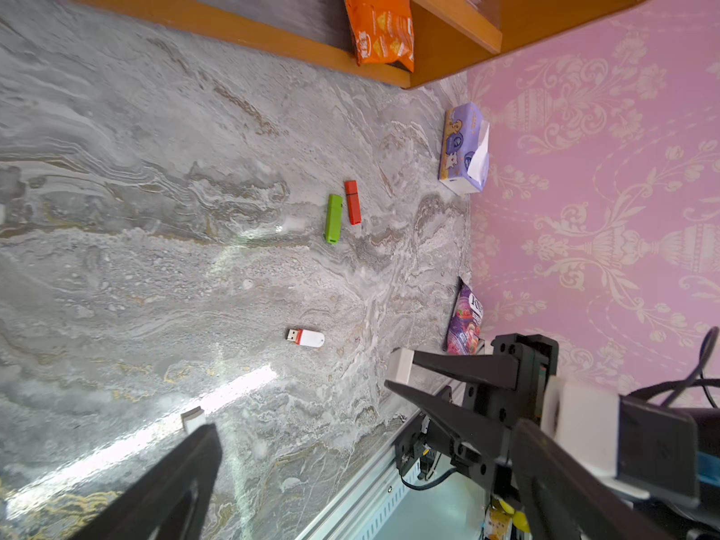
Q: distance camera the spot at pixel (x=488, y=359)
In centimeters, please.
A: 20
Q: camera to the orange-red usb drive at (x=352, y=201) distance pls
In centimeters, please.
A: 41
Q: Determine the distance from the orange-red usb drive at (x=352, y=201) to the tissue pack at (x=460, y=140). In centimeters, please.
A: 29
